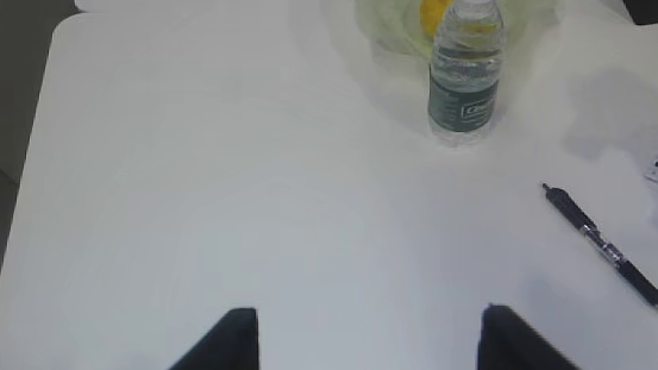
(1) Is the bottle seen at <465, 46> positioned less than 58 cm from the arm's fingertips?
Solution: yep
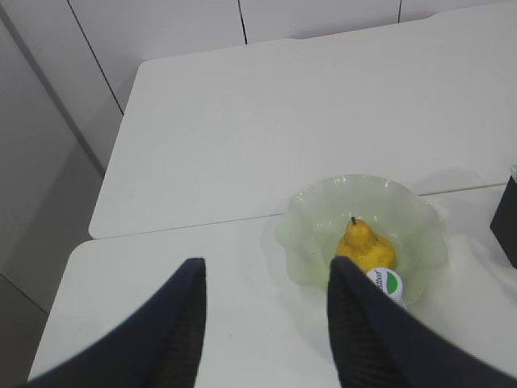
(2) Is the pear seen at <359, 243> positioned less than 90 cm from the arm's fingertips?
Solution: yep
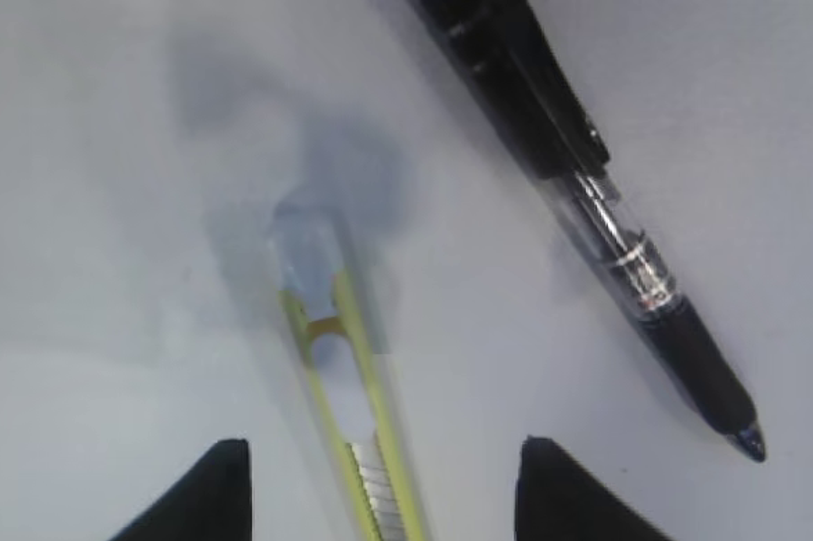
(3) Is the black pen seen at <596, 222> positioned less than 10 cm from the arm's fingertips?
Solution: yep
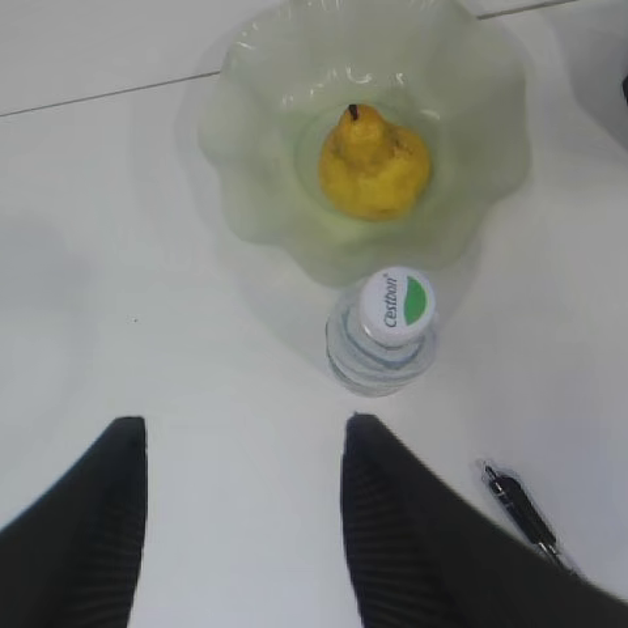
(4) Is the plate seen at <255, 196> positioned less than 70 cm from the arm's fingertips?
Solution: yep
